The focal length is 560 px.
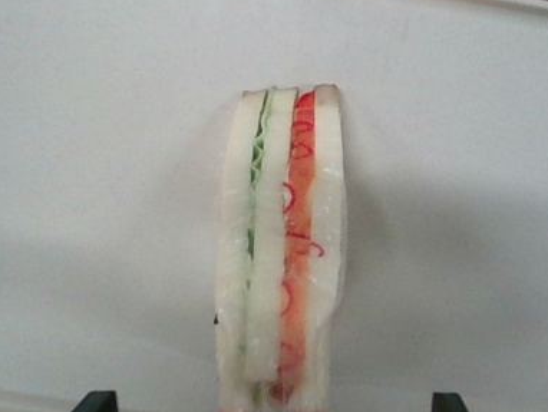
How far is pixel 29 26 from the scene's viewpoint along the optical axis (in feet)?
0.90

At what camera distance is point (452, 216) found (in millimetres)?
274

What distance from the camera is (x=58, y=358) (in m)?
0.32

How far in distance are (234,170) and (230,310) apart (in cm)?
5.6

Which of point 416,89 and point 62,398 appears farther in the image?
point 62,398

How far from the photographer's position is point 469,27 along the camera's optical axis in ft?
0.83

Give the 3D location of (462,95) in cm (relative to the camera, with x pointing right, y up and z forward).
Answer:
(9.0, 5.3, 26.0)

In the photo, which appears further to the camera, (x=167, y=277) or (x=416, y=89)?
(x=167, y=277)

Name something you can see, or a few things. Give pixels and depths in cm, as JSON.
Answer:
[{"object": "tray", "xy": [59, 59], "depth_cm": 27.6}, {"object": "sandwich", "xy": [283, 253], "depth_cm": 20.8}]

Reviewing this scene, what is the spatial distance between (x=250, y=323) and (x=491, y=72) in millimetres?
162

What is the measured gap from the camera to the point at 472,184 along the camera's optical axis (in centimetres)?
27.0

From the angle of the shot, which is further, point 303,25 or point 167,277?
point 167,277

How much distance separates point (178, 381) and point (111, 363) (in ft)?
0.13

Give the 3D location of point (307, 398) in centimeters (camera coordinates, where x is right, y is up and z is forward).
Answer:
(1.2, -6.8, 19.5)

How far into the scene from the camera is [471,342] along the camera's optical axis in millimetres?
289

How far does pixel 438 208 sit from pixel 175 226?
13.4cm

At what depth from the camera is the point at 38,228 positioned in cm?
29.8

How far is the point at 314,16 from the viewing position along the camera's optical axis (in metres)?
0.26
